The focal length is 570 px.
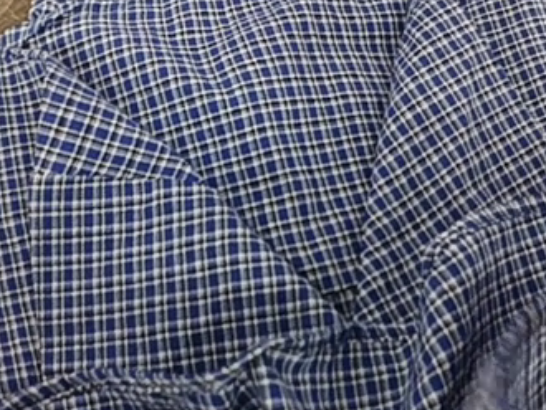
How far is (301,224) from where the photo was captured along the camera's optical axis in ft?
0.661

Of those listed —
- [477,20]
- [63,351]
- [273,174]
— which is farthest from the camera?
[477,20]

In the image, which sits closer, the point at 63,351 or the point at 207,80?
the point at 63,351

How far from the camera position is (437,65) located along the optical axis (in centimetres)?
20.6

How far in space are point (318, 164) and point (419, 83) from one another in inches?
1.93

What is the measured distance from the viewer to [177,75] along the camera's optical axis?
0.673 feet

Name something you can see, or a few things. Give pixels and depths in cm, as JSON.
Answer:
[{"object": "blue shirt", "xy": [224, 194], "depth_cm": 20.6}]

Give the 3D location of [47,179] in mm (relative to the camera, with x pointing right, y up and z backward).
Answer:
(-77, 10, -183)

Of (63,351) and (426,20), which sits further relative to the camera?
(426,20)

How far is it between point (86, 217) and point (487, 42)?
0.172m

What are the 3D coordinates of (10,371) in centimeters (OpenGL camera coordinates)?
(-8.9, -5.4, -17.2)

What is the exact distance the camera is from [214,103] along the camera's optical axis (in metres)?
0.203

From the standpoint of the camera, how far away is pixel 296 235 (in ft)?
0.655

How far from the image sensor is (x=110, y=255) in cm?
18.9

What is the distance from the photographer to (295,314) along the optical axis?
0.180 metres

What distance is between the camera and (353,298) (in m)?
0.193

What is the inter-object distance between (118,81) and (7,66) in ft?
0.162

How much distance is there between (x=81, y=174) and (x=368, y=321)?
4.31 inches
